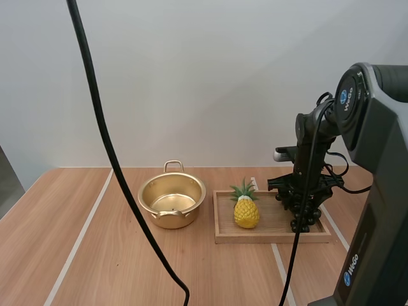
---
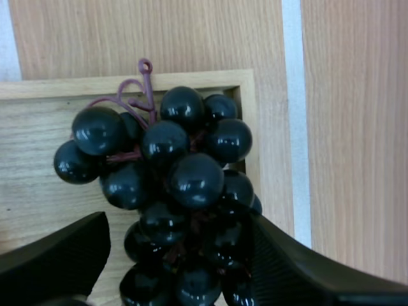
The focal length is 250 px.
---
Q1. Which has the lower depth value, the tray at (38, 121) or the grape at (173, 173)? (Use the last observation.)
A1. grape

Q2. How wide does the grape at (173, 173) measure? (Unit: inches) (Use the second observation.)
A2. 0.8

